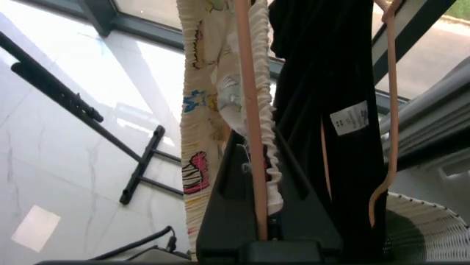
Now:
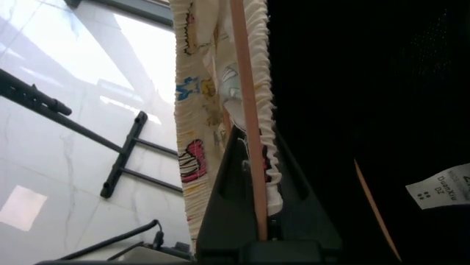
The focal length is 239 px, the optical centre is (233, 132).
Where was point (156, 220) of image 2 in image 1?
[170, 226]
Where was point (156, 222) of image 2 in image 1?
[170, 228]
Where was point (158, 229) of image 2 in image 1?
[171, 234]
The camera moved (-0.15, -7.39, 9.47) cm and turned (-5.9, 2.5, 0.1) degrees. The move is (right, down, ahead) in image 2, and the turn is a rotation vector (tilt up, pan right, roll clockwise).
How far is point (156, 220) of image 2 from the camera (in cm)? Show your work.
Match in image 1: (170, 226)
Lens distortion: small
Corrected for the turn = (170, 226) rotated by (5.9, -2.5, -0.1) degrees = (161, 200)
Shift in y = 200 - 220 = -20 px
Pixels from centre = 200 - 132 = 68 px
Depth = (focal length × move down - pixels from centre × move ahead) / shift = (239 × (-7.39) - 68 × 9.47) / (-20) = (-1766.21 - 643.96) / (-20) = -2410.17 / (-20) = 120.5 cm
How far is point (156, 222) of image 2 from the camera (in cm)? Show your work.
Match in image 1: (170, 228)
Lens distortion: small
Corrected for the turn = (170, 228) rotated by (5.9, -2.5, -0.1) degrees = (161, 202)
Shift in y = 202 - 222 = -20 px
Pixels from centre = 202 - 132 = 70 px
Depth = (focal length × move down - pixels from centre × move ahead) / shift = (239 × (-7.39) - 70 × 9.47) / (-20) = (-1766.21 - 662.9) / (-20) = -2429.11 / (-20) = 121.5 cm
